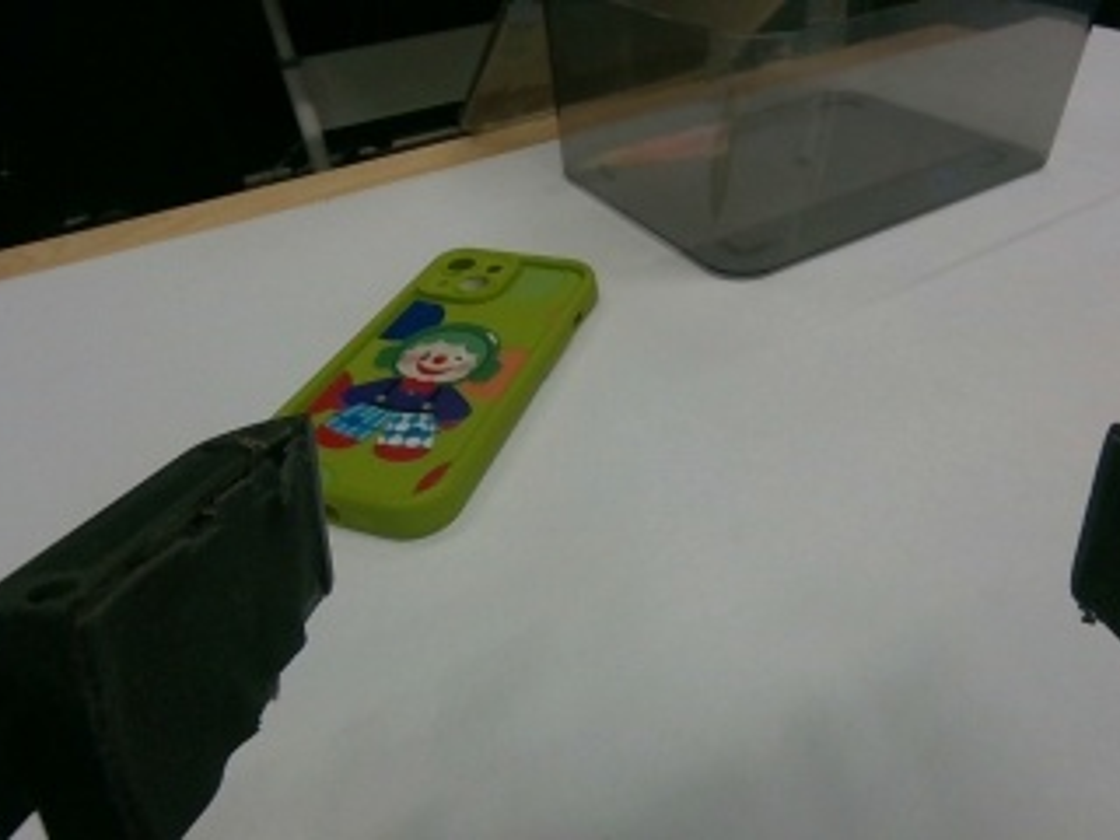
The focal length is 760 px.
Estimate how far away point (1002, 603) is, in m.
0.20
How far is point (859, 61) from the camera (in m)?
0.29
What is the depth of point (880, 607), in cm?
19.7
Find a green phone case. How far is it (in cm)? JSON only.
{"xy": [449, 383], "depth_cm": 26.2}
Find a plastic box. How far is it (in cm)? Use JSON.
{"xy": [817, 120], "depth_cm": 29.3}
